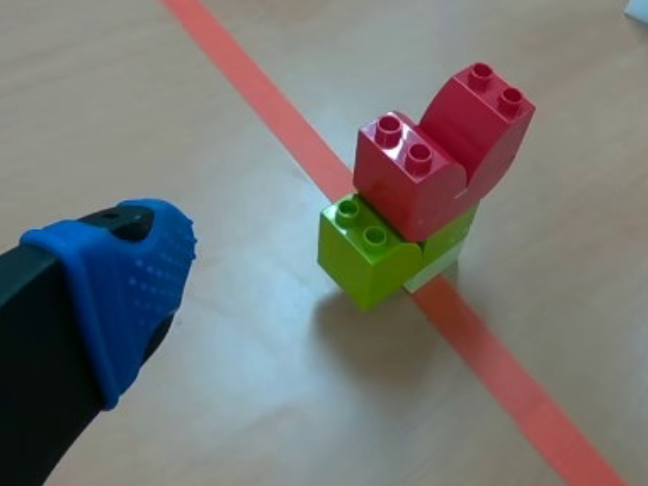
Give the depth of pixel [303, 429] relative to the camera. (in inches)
10.7
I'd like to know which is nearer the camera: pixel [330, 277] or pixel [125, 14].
pixel [330, 277]
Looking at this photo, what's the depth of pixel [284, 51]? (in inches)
14.8
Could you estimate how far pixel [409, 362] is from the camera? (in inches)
11.2
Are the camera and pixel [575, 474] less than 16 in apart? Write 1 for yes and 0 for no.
1
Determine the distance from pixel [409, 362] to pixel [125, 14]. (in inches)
10.1
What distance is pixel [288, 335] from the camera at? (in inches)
11.4
